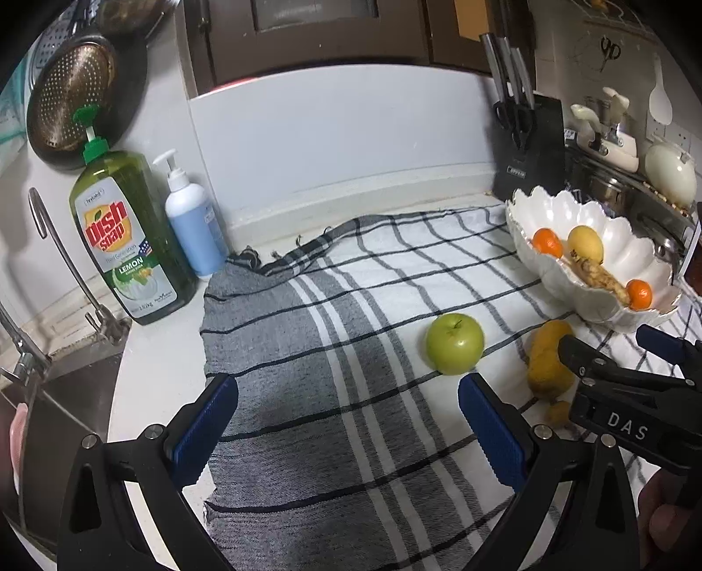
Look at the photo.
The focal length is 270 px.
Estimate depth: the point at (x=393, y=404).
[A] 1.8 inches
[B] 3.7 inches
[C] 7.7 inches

[C] 7.7 inches

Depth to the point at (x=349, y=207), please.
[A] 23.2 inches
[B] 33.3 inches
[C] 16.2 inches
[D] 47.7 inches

[C] 16.2 inches

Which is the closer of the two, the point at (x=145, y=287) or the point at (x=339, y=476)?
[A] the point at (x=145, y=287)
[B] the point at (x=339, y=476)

[B] the point at (x=339, y=476)

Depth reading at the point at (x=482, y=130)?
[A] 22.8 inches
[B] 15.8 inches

[B] 15.8 inches

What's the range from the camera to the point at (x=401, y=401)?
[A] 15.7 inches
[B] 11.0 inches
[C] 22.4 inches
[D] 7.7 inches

[D] 7.7 inches

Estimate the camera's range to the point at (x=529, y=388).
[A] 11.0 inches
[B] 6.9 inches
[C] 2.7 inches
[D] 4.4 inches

[B] 6.9 inches

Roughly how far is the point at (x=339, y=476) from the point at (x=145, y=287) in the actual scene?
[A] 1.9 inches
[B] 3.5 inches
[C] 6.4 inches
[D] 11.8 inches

[D] 11.8 inches

